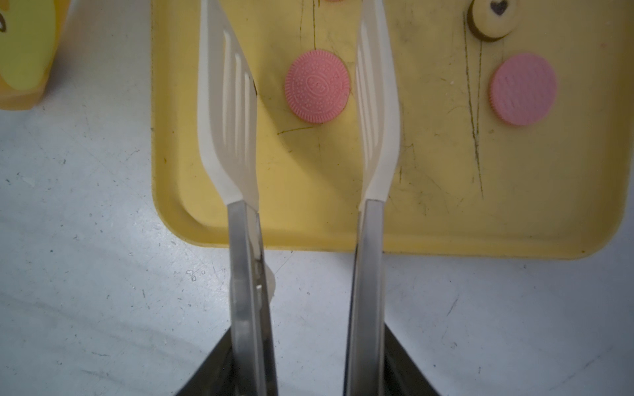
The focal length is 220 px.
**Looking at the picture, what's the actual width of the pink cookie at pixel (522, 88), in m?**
0.046 meters

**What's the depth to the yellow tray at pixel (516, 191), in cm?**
15.7 centimeters

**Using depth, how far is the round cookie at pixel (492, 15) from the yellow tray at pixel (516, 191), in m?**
0.111 meters

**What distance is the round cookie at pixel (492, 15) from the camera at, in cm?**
14.3 centimeters

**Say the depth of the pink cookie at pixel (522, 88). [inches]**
5.9 inches

